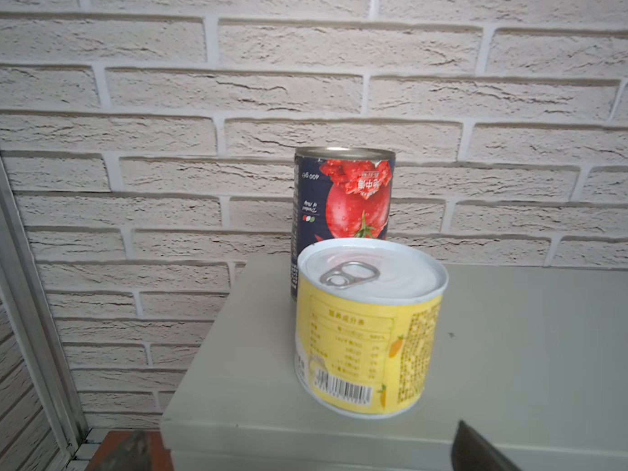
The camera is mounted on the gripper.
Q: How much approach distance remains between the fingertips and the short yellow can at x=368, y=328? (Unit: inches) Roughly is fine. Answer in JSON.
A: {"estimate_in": 2}
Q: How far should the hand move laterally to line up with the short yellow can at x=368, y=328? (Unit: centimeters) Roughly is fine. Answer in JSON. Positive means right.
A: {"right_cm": 3}
